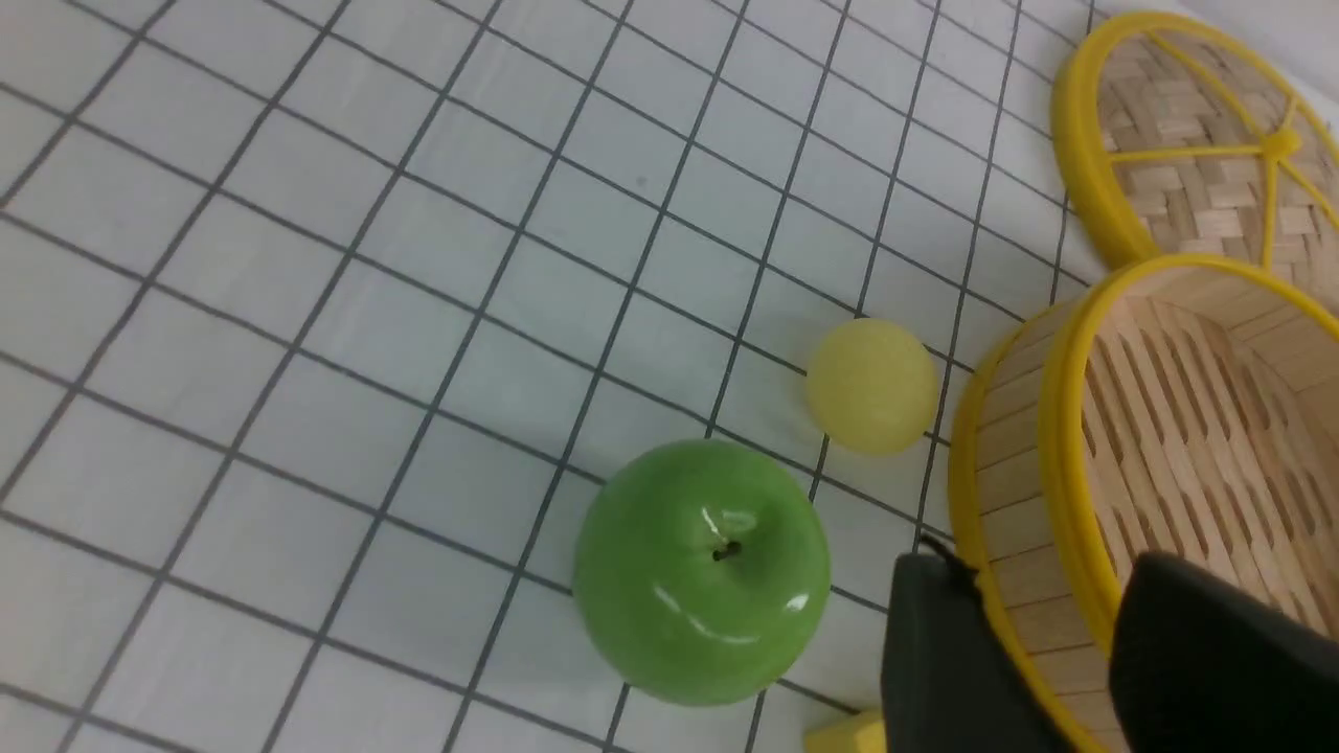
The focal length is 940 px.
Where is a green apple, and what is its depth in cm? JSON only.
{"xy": [704, 571], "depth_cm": 26.3}
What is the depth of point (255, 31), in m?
0.35
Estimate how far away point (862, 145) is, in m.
0.45
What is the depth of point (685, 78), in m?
0.42
